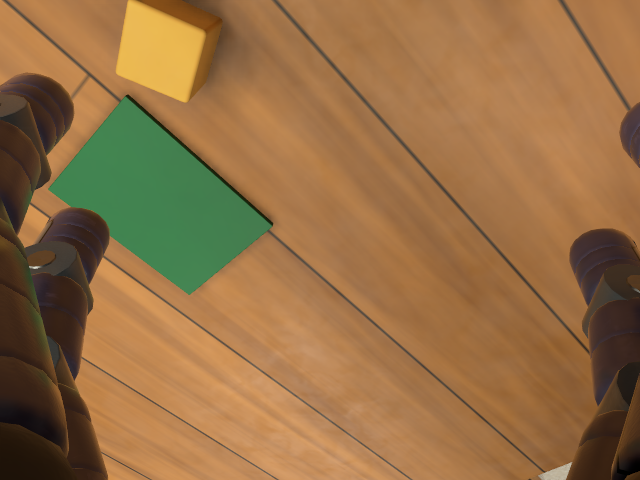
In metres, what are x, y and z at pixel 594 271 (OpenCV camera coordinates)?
(0.082, 0.009, 0.146)

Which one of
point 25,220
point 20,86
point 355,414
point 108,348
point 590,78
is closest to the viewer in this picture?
point 20,86

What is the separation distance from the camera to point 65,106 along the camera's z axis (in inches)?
5.38

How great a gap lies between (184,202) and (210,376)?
0.227 meters

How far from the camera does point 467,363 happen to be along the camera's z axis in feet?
1.688

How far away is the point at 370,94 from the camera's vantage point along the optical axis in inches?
14.38

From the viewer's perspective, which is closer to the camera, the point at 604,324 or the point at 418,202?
the point at 604,324

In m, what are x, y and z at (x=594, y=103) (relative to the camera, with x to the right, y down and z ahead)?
(0.203, -0.101, 0.360)

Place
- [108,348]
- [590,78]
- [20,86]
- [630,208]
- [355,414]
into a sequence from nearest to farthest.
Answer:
[20,86]
[590,78]
[630,208]
[108,348]
[355,414]

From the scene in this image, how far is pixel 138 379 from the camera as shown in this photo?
0.558 metres

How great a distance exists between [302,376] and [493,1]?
0.401 meters

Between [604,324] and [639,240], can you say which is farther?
[639,240]

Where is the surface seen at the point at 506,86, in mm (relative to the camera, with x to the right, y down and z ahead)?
(137, -112, 356)

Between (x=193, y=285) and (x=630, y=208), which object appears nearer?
(x=630, y=208)

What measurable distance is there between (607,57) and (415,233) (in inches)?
7.53

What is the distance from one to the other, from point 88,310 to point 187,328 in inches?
14.79

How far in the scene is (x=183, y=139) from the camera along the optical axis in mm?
394

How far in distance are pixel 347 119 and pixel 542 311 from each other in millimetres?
269

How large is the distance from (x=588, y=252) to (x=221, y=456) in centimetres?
59.3

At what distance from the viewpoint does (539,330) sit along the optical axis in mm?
484

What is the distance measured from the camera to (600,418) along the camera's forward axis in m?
0.103

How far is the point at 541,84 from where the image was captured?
13.95 inches

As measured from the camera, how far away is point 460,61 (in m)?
0.349
